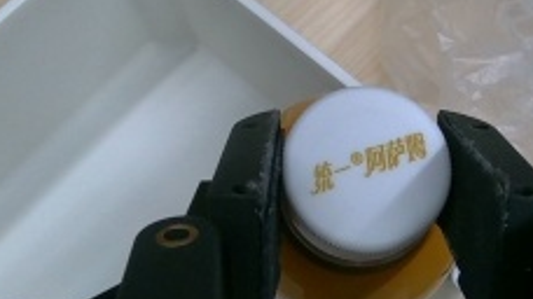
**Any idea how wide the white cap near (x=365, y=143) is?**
~3.0 cm

